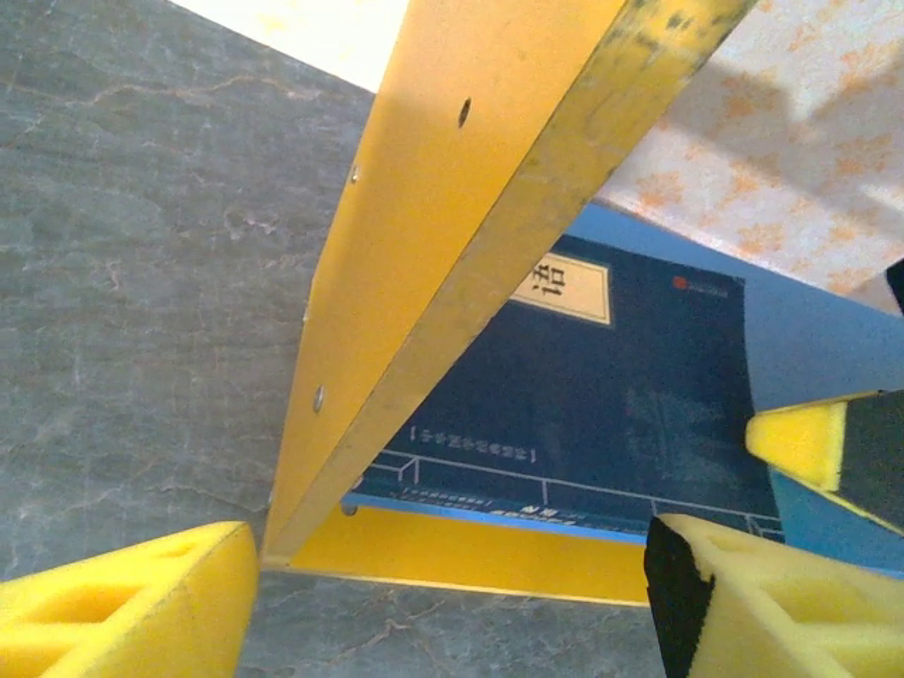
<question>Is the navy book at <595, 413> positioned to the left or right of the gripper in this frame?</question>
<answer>right</answer>
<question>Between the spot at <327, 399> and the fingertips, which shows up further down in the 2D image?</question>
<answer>the fingertips</answer>
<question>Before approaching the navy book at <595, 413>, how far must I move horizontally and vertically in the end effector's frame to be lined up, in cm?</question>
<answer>right 5.7, down 5.2</answer>
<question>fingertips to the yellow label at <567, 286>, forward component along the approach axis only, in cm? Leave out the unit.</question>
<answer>16.9</answer>
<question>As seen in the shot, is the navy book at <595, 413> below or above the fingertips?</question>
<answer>above</answer>
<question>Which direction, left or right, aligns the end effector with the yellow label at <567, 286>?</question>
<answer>right</answer>
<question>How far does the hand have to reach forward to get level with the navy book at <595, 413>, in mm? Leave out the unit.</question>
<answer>120</answer>
